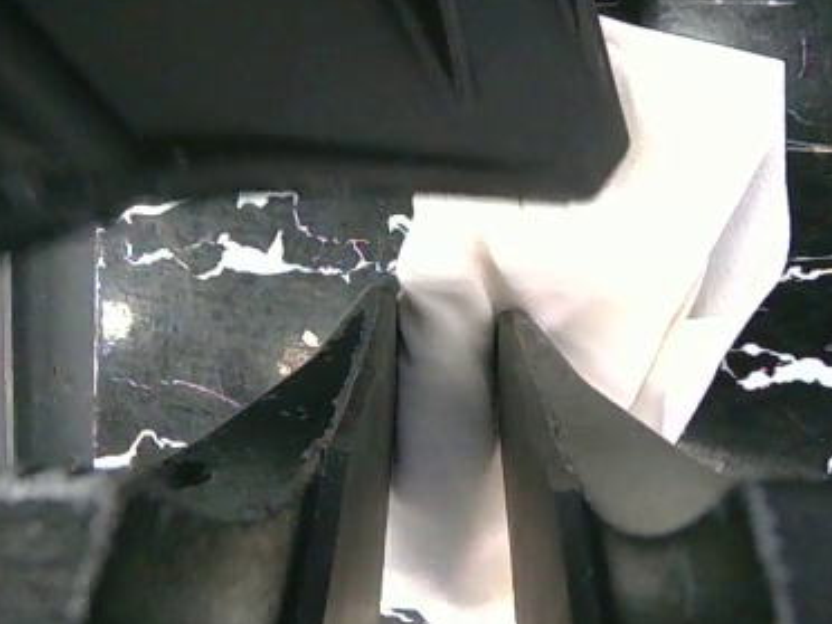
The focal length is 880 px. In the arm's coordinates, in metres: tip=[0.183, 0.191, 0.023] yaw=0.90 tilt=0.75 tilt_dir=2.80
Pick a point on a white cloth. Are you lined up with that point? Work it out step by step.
White cloth: at (643, 278)
Spot straight below the gripper: (445, 329)
Error right in the picture: about 0.034 m
Error up in the picture: about 0.012 m
Picture right, in the arm's axes = (cos(yaw), sin(yaw)) = (cos(0.90), sin(0.90)) = (0.622, 0.783)
Picture up, in the arm's axes = (-sin(yaw), cos(yaw)) = (-0.783, 0.622)
Move = error right * picture right + error up * picture up = 0.034 * (0.622, 0.783) + 0.012 * (-0.783, 0.622) = (0.012, 0.034) m
Goal = tip + move = (0.183, 0.191) + (0.012, 0.034) = (0.195, 0.225) m
Length of the move = sqrt(0.012^2 + 0.034^2) = 0.036 m
Lined up (within 0.02 m)? 0.036 >= 0.02, so no
